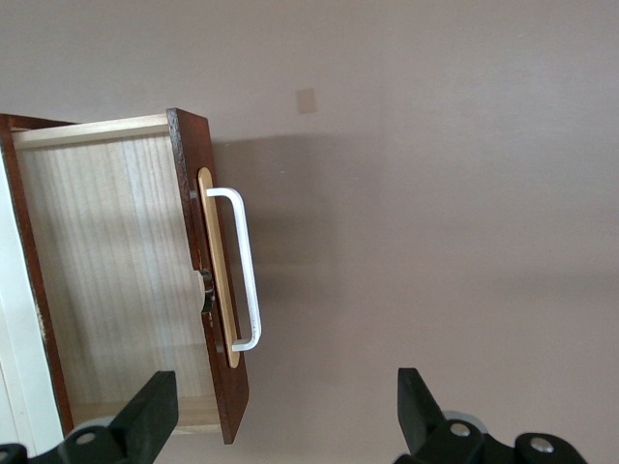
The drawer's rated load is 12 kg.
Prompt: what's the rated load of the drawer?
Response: The drawer is rated for 12 kg.

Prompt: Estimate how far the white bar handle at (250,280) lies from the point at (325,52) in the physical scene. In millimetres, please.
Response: 294 mm.

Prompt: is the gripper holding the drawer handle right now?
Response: No, it isn't.

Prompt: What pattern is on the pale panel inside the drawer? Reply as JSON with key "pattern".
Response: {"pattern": "striped wood grain"}

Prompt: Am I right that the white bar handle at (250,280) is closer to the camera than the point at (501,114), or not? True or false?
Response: True.

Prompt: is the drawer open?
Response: Yes, it's open.

